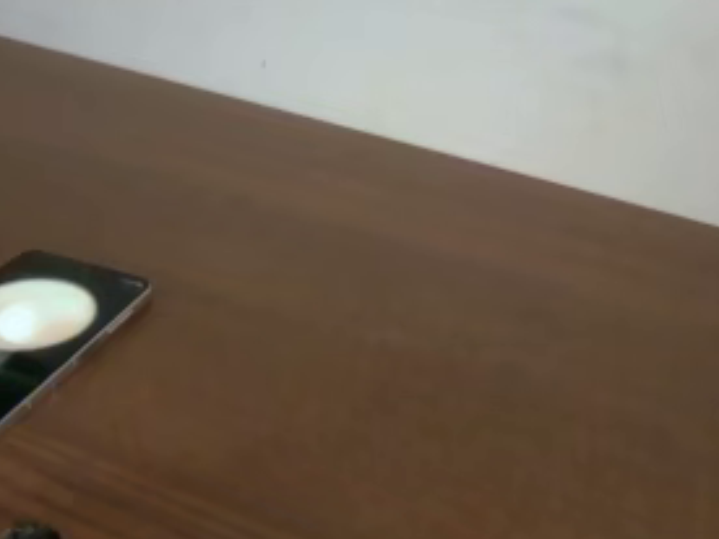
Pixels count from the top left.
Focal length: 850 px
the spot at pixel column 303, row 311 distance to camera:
44cm
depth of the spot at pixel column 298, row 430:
36cm
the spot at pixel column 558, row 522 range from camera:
33cm
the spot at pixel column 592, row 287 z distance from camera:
49cm
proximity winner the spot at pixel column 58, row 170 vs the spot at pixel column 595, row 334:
the spot at pixel column 595, row 334
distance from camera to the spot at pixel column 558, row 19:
56cm
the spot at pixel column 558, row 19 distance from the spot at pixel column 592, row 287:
20cm
